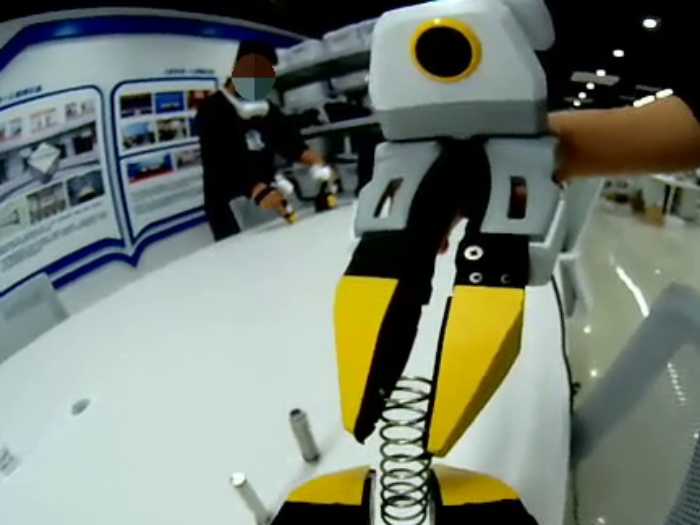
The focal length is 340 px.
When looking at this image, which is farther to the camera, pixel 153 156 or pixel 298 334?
pixel 153 156

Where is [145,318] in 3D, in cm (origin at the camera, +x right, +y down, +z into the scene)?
(-45.9, 10.7, 65.7)

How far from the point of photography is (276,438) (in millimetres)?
302

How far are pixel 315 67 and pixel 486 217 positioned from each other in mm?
2731

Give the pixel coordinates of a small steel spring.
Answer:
(405, 454)

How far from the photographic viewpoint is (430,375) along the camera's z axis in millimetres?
364

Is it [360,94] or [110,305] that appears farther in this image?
[360,94]

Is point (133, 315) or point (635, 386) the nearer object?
point (635, 386)

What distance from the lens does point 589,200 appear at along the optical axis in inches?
32.97

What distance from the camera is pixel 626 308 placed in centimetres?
163.8

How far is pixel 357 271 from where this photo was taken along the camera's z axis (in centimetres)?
11.1

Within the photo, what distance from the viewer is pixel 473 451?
0.817 ft

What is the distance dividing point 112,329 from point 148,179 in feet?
5.918

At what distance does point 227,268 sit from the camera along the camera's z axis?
0.916 m

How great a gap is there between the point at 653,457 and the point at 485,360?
0.908 ft

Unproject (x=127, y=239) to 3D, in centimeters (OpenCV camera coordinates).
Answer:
(-148.9, -20.3, 193.7)

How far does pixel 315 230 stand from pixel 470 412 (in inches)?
44.94

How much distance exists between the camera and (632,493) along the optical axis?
0.505 ft
